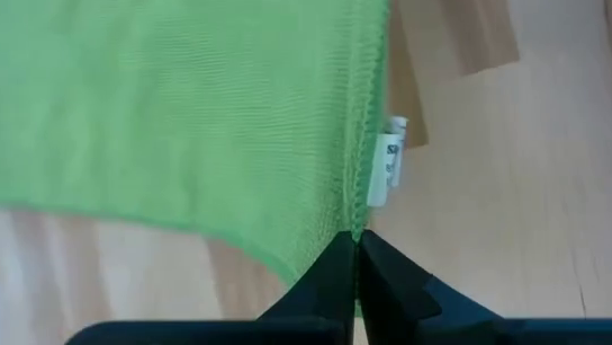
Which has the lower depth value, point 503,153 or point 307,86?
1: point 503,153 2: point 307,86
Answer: 1
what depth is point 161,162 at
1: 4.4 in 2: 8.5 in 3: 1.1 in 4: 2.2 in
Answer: 2
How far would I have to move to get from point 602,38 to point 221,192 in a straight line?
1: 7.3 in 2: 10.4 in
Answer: 1
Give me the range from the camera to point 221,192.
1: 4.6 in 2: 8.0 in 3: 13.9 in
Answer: 2
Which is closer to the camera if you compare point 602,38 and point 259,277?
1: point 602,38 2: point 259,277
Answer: 1
